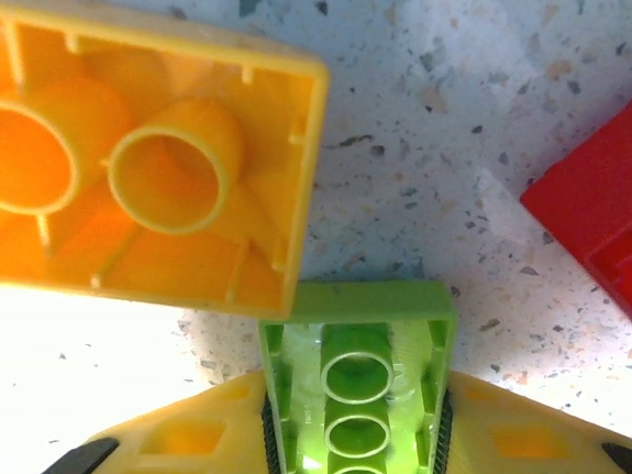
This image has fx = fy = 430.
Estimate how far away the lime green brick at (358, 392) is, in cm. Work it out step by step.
Physical size: about 3.1 cm
Edges: (268, 392), (443, 392)
Size in the image = 443 - 268 = 175 px
Depth = focal length * physical size / size in the image = 430 * 3.1 / 175 = 7.6 cm
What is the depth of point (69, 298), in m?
0.079
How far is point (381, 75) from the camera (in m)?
0.064
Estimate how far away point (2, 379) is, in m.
0.088
